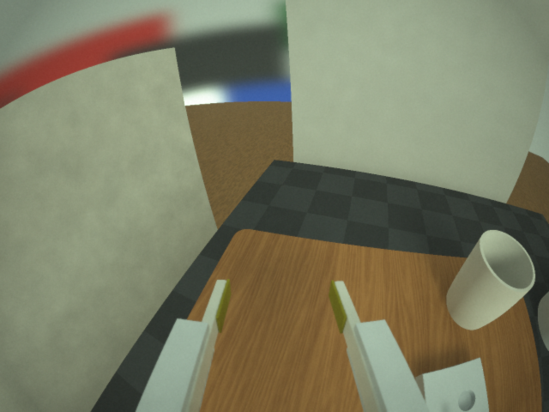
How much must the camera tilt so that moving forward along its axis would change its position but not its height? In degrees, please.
38 deg.
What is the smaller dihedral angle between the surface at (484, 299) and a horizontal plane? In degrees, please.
88 deg.
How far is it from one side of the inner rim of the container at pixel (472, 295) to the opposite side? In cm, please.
6.7 centimeters.
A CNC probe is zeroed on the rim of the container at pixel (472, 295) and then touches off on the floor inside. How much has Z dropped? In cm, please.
7.5 centimeters.
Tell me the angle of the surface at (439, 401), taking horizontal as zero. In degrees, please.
0 deg.
